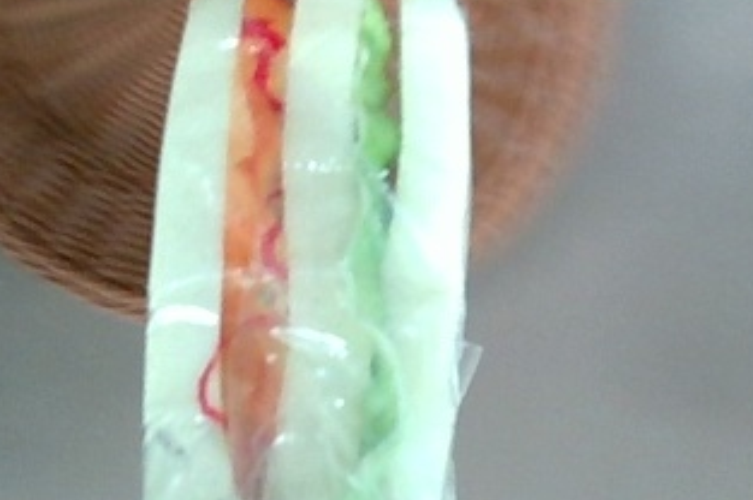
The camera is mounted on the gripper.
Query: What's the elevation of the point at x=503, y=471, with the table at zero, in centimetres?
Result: It's 0.0 cm up.
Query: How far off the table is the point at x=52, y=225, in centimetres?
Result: It's 4.0 cm up.
